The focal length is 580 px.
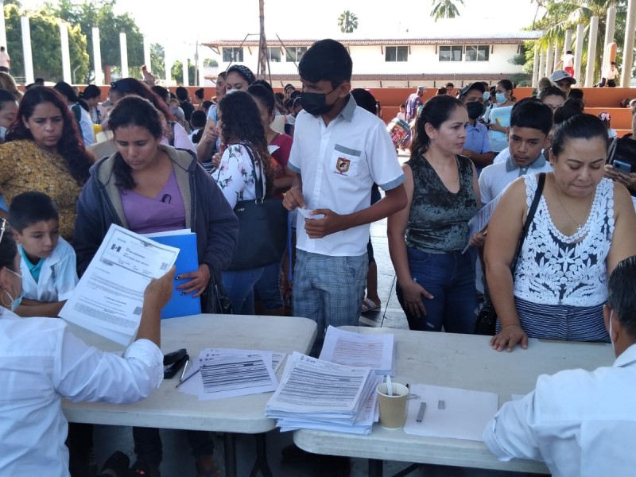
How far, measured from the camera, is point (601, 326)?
1.99 metres

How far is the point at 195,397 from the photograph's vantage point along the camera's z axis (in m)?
1.61

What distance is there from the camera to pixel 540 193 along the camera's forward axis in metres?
1.95

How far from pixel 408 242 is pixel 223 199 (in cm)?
83

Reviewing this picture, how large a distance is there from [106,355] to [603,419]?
110 cm

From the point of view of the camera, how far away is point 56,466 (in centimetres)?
135

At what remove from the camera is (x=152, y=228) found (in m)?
2.16

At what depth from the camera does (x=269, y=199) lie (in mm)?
2902

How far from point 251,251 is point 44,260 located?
0.93 metres

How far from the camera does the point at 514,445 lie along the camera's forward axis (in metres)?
1.26

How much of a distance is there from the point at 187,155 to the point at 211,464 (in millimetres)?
1195

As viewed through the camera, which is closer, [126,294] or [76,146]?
[126,294]

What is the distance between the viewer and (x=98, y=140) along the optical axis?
4.48 metres

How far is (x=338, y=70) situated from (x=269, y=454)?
5.72ft

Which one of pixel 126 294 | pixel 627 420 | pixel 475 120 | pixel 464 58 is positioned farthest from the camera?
pixel 464 58

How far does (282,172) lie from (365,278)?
1.26 meters

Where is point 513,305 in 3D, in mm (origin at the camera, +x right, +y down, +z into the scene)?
(673, 232, 1985)

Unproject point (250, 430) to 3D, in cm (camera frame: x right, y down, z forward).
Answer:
(-18, 50, 150)

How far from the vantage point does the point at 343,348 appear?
191 centimetres

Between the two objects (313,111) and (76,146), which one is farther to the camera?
(76,146)

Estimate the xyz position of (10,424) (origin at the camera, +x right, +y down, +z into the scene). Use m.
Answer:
(-0.67, 0.40, 1.25)

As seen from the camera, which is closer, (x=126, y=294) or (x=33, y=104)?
(x=126, y=294)

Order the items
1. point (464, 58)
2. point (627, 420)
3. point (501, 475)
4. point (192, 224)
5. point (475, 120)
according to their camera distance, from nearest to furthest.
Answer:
1. point (627, 420)
2. point (192, 224)
3. point (501, 475)
4. point (475, 120)
5. point (464, 58)
